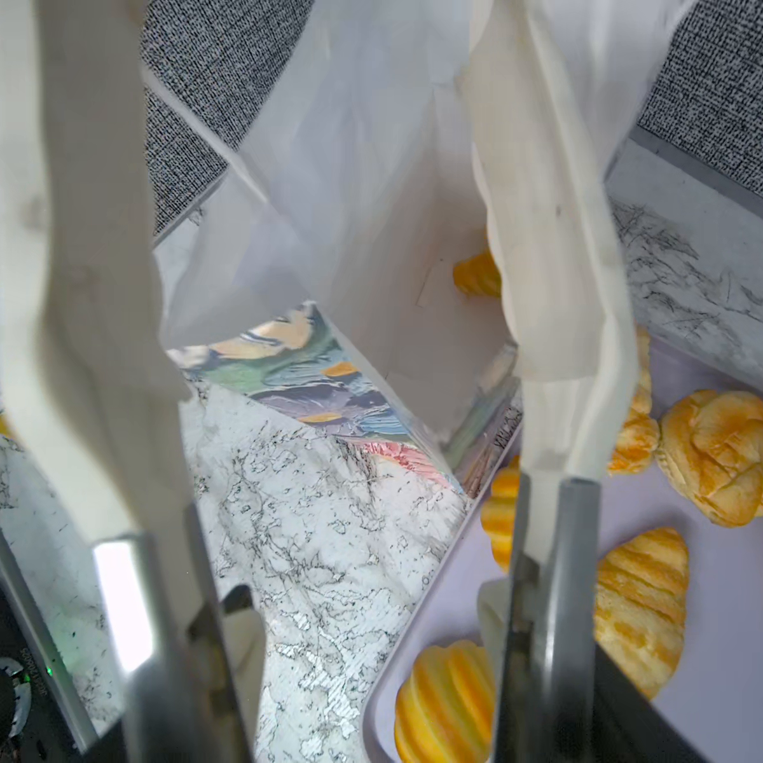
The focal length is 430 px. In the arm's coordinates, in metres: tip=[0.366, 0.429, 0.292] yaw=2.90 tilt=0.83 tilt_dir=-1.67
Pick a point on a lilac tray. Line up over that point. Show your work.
Lilac tray: at (758, 701)
Spot straight below the gripper: (441, 554)
Offset right in the image ~ 0.208 m
Offset up in the image ~ -0.086 m
Image right, in the arm's axes = (cos(yaw), sin(yaw)) = (cos(2.90), sin(2.90)) = (-0.971, 0.239)
Image up, in the arm's axes = (-sin(yaw), cos(yaw)) = (-0.239, -0.971)
Move = offset right * image right + offset up * image up = 0.208 * (-0.971, 0.239) + (-0.086) * (-0.239, -0.971) = (-0.181, 0.133) m
New position = tip + move = (0.366, 0.429) + (-0.181, 0.133) = (0.185, 0.562) m
Distance to move = sqrt((-0.181)**2 + 0.133**2) = 0.225 m
Lined up already (within 0.02 m)? 0.225 >= 0.02, so no
